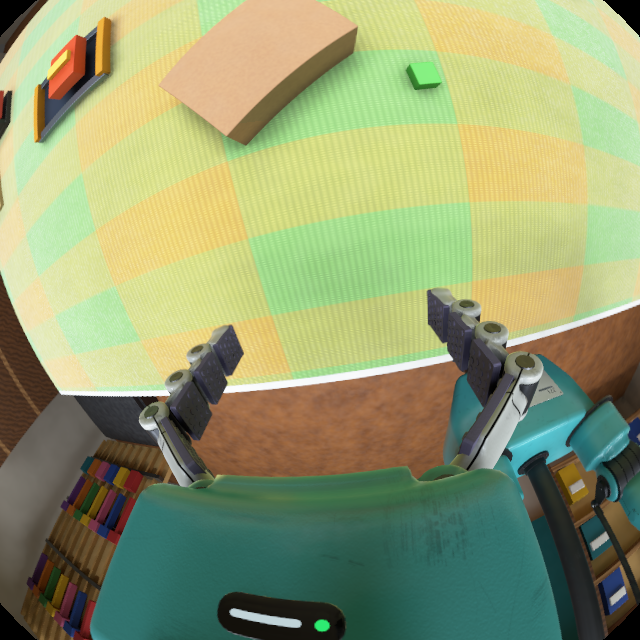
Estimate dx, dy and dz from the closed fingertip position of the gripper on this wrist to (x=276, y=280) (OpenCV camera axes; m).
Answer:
(-0.074, -0.064, 0.250)

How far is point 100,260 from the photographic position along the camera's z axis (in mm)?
386

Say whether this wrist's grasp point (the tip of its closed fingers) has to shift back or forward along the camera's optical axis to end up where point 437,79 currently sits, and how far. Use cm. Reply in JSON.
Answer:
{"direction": "forward", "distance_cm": 6.9}

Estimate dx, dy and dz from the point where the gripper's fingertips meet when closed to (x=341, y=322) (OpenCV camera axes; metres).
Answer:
(0.030, 0.002, 0.280)

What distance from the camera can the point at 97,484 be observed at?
129.8cm

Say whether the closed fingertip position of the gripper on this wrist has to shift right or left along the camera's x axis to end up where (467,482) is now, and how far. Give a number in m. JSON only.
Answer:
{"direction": "right", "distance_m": 0.020}

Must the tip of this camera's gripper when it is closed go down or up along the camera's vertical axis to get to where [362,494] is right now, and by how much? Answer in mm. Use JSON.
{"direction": "down", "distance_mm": 29}

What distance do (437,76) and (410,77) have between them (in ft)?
0.130

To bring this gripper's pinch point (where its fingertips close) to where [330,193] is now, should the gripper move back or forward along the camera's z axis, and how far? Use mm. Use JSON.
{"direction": "forward", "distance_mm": 184}

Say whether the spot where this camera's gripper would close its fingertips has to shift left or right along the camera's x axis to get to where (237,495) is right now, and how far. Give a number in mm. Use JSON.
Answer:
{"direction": "left", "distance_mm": 22}

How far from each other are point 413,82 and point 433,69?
38 mm

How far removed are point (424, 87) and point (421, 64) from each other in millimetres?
37

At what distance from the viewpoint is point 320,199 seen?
1.111 ft

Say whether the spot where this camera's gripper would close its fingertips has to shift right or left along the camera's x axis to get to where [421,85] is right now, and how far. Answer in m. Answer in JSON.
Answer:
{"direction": "right", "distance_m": 0.134}

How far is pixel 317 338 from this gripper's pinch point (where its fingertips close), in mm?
298

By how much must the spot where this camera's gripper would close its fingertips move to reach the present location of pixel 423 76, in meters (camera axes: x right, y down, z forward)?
(0.136, -0.336, 0.069)

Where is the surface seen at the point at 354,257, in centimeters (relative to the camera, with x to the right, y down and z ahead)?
(5.2, -9.4, 37.7)

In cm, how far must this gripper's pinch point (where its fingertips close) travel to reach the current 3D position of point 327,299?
26.4

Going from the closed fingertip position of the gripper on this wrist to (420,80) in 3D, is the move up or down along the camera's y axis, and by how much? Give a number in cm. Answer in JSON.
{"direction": "up", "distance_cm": 32.8}

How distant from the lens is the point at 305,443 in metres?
1.838
